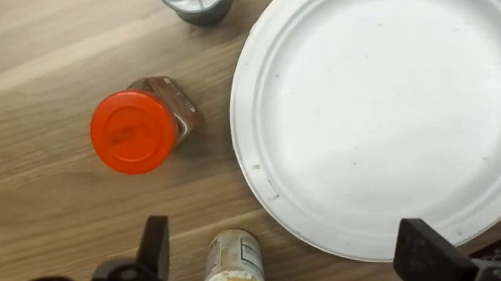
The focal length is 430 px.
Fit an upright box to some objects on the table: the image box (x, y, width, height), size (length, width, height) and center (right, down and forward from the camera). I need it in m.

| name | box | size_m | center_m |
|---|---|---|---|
| red-lidded spice jar | [90, 76, 113, 98] | [0.046, 0.041, 0.108] | [-0.059, -0.014, 0.265] |

